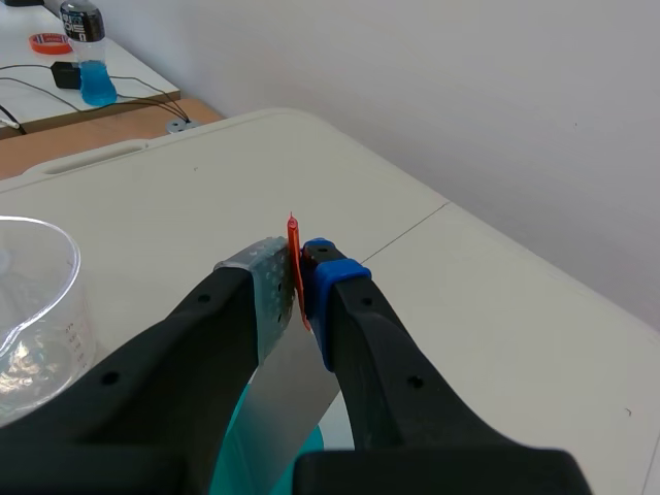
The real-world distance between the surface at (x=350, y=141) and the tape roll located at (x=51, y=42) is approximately 96.2 cm.
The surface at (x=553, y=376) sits 31.9 cm from the camera.
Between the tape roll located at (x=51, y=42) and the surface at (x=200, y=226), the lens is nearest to the surface at (x=200, y=226).
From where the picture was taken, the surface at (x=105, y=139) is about 79.7 cm away.
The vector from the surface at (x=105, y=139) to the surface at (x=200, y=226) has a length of 57.5 cm.
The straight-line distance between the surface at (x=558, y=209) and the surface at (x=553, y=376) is 26.9 cm.
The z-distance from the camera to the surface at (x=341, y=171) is 47.3 cm.
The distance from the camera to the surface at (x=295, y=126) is 52.7 cm.
